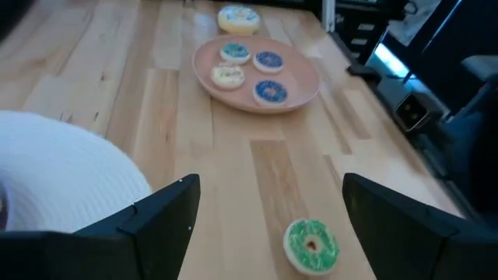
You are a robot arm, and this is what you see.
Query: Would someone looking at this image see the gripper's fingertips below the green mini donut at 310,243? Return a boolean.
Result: False
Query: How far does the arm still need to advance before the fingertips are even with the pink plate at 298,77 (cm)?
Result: Approximately 32.0 cm
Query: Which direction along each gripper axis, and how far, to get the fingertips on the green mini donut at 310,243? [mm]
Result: 41 mm to the right; 101 mm down; 78 mm forward
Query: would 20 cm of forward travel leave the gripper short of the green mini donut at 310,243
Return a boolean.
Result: False
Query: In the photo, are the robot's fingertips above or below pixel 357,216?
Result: Above
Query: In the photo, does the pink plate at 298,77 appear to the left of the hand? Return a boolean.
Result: False
